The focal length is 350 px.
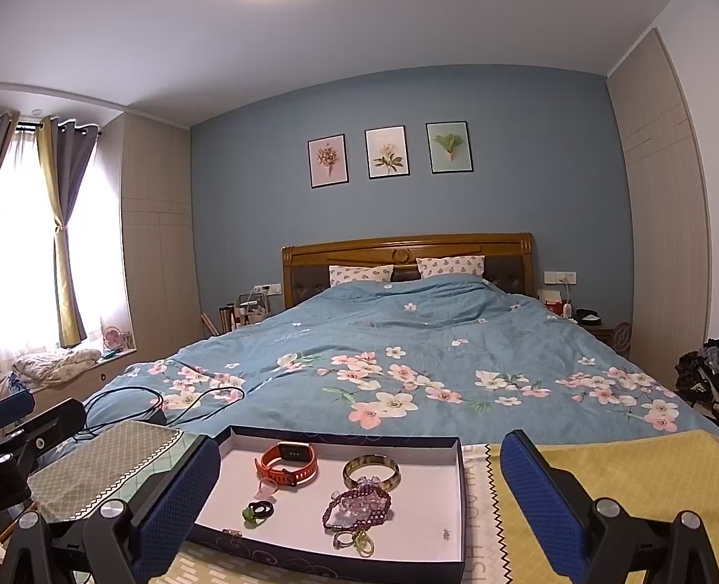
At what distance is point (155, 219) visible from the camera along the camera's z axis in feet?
7.90

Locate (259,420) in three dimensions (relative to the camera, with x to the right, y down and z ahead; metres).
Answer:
(-0.192, 0.241, 0.606)

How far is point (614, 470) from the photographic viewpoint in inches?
10.44

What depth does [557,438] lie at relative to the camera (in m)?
0.48

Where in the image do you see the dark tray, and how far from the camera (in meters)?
[300, 556], 0.197 meters

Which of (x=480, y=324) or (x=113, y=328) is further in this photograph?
(x=113, y=328)

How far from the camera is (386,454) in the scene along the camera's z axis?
36.3 cm

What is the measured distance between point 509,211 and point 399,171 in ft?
2.68

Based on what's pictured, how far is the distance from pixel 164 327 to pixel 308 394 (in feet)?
7.56

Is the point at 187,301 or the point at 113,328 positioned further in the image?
the point at 187,301

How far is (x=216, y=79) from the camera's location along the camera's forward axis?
6.757 ft

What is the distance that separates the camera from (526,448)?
0.09 metres

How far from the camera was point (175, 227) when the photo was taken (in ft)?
8.64

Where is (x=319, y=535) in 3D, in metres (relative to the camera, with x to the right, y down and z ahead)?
(-0.035, 0.212, 0.246)

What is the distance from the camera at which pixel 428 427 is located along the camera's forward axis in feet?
1.85

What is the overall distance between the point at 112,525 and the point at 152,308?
2.78m

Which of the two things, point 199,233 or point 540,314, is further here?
point 199,233

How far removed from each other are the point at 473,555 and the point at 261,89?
301.8 centimetres
